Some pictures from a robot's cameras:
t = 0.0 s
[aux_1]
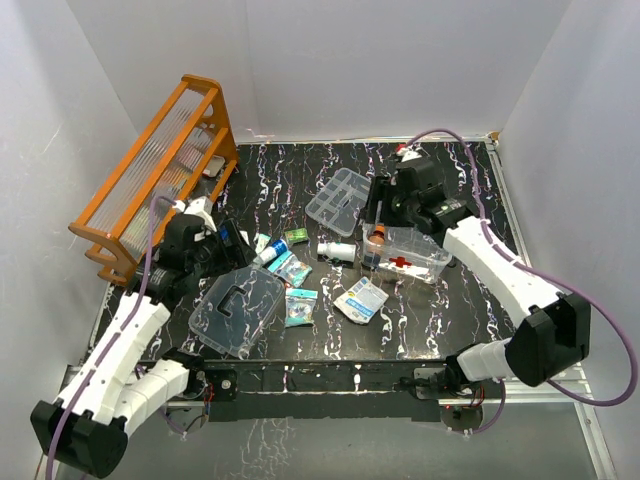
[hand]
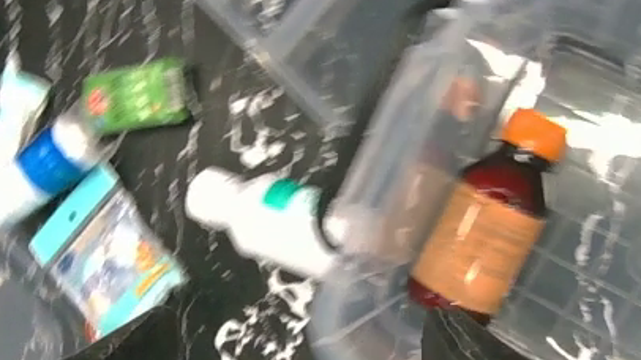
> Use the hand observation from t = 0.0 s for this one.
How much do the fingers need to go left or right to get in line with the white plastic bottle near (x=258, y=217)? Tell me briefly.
2.7 cm to the left, roughly.
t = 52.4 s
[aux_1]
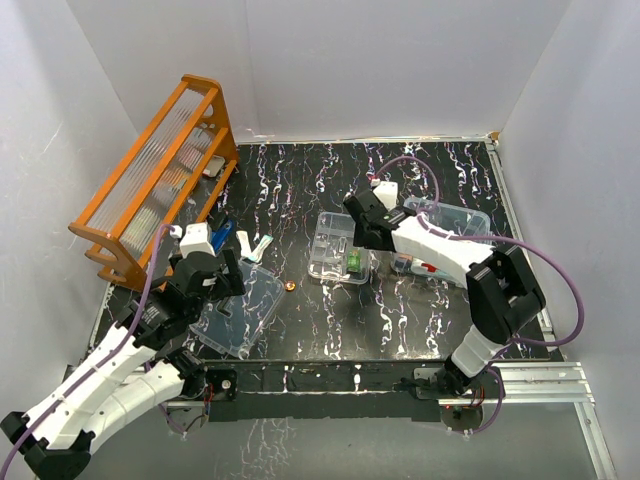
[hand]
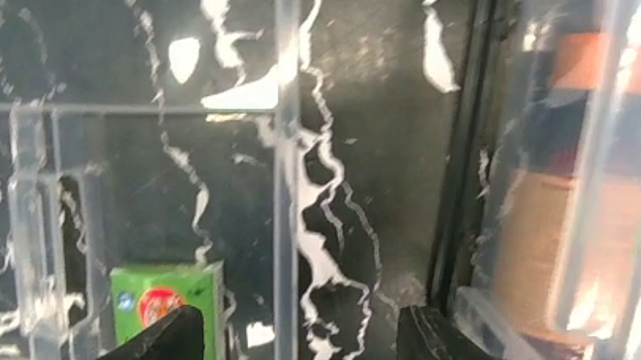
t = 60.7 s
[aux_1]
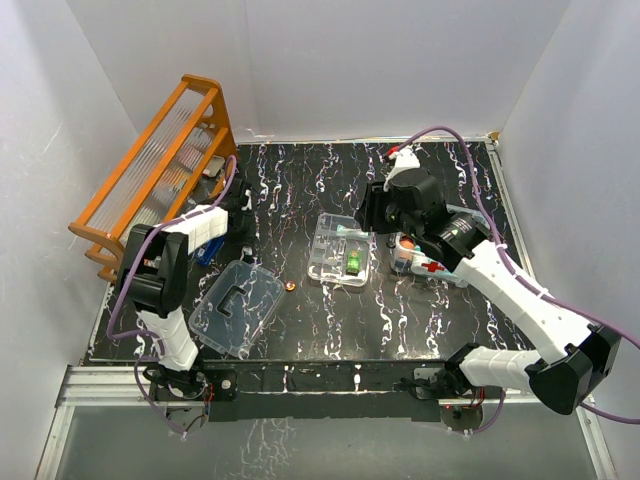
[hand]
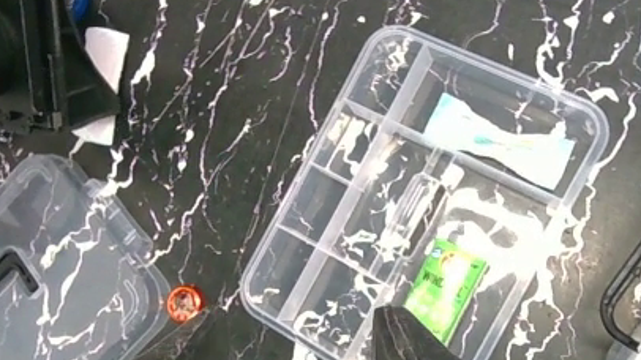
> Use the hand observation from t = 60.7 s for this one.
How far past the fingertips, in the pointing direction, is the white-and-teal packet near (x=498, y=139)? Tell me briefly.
20.9 cm along the approach axis.
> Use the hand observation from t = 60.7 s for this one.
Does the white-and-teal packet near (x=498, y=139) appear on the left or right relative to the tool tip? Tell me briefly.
Right, no doubt.
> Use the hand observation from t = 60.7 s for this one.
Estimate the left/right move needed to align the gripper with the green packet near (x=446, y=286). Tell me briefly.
7.6 cm to the right, more or less.
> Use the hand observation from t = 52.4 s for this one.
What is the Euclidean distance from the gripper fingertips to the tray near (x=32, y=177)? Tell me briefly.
About 11.9 cm from the tray near (x=32, y=177).
